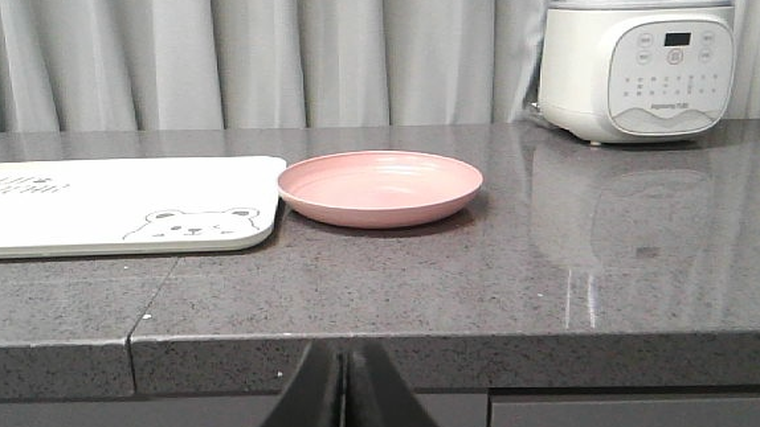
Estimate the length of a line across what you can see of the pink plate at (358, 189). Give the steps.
True span ≈ 18.6 cm
Edge pixels: (280, 189), (477, 189)
Span in pixels = 477 - 280 = 197 px
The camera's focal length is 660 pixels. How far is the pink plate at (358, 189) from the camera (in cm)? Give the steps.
Depth = focal length * true span / span in pixels = 660 * 18.6 / 197 = 62.3 cm
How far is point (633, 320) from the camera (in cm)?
41.6
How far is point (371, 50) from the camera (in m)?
0.972
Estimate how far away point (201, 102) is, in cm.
100.1
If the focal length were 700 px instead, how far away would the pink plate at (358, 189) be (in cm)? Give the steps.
Depth = focal length * true span / span in pixels = 700 * 18.6 / 197 = 66.1 cm
